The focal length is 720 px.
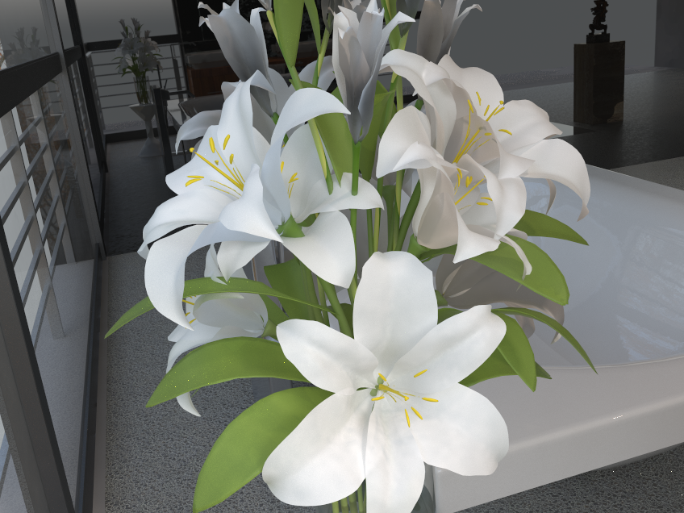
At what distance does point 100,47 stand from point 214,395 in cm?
212

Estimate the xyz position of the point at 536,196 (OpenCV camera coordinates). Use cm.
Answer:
(74, -23, 271)

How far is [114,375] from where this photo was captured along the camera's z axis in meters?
2.55

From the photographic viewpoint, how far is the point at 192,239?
556 mm

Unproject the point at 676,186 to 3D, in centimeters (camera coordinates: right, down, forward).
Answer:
(197, -41, 416)

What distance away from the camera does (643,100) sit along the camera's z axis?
15.2 ft

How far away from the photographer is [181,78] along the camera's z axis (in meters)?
3.76

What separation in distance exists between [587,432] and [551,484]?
0.72 metres

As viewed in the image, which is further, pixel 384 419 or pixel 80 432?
pixel 80 432

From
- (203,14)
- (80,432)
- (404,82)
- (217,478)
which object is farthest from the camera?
(404,82)

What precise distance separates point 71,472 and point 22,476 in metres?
0.19

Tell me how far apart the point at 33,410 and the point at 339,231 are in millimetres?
955

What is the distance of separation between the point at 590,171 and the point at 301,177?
221 centimetres

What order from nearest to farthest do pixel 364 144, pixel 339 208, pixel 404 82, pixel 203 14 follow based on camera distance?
pixel 339 208 < pixel 364 144 < pixel 203 14 < pixel 404 82

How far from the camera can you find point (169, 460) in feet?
6.62

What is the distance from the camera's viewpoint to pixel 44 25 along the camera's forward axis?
4342 millimetres

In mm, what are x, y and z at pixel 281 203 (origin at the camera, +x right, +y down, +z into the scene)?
(-49, -43, 579)

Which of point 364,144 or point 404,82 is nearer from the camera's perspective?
point 364,144

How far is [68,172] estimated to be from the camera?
411 centimetres

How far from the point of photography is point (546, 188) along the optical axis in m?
2.68

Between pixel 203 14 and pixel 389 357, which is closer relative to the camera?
pixel 389 357

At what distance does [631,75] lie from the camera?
179 inches

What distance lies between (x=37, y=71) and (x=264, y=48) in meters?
2.04
